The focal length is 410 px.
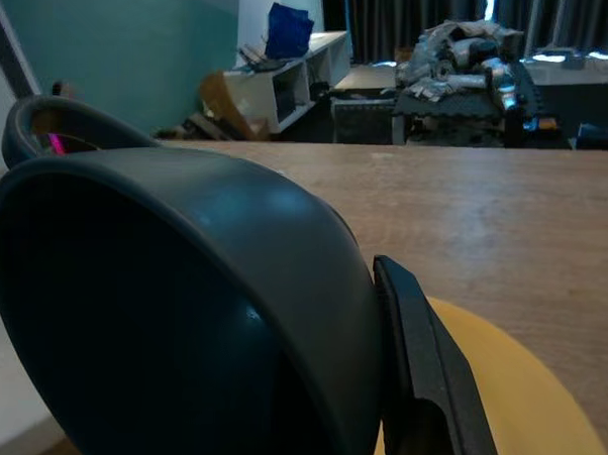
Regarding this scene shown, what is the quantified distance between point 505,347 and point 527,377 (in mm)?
22

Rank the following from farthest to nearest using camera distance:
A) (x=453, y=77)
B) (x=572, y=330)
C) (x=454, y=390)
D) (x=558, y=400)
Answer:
(x=453, y=77) > (x=572, y=330) > (x=558, y=400) > (x=454, y=390)

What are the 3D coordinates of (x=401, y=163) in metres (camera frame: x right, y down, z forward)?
(0.115, -0.075, 0.478)

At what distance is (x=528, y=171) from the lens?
0.427m

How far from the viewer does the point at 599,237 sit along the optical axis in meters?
0.324

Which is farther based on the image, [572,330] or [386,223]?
[386,223]

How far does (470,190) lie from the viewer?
40.7cm

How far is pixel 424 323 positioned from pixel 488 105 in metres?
1.559

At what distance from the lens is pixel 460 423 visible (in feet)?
0.206

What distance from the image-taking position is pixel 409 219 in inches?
14.91

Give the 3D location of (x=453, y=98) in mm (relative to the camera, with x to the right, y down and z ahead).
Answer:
(565, -487, 1508)

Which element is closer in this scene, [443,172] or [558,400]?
[558,400]

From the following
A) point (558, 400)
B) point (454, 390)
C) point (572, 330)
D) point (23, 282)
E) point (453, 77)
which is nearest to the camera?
point (454, 390)

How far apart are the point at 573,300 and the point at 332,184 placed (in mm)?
254

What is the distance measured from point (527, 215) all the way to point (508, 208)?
0.018 meters

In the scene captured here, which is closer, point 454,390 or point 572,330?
point 454,390

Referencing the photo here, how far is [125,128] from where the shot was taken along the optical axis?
10.9 cm

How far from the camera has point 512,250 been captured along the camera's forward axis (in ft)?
1.065

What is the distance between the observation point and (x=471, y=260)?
32.0cm

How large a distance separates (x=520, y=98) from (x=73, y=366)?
1.585 meters

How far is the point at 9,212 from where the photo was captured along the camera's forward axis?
0.073m

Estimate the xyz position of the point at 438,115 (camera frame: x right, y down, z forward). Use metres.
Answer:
(0.481, -0.400, 1.431)

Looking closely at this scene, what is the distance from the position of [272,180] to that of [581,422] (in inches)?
7.75
